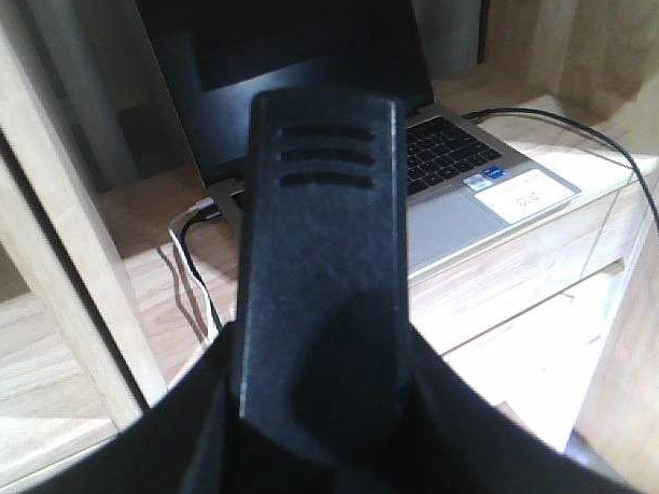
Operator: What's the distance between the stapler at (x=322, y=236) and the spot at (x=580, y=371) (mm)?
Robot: Roughly 900 mm in a straight line.
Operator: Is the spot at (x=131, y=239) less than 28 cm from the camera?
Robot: no
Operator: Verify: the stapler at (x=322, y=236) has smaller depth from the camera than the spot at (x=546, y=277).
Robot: yes
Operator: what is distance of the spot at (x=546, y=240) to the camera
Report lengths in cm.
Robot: I'd say 55.2 cm.
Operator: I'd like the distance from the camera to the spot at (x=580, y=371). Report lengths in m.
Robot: Estimated at 0.882 m.
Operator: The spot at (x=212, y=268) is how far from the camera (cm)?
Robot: Approximately 50.0 cm.
